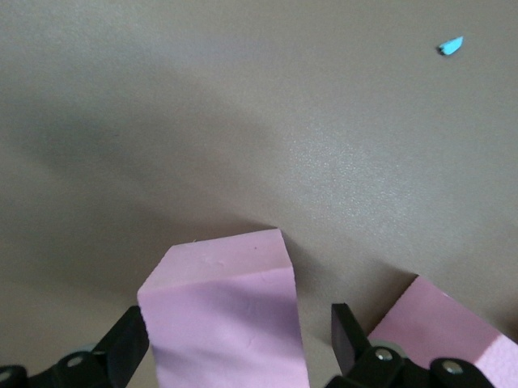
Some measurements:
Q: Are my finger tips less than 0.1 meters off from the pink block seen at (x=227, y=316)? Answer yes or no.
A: Yes.
